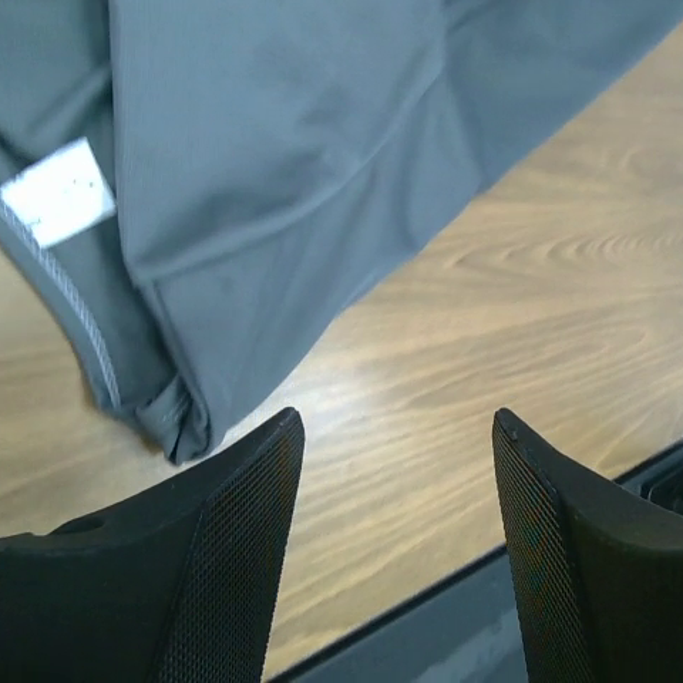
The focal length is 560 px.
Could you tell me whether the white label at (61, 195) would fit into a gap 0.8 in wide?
no

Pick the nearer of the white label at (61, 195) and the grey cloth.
white label

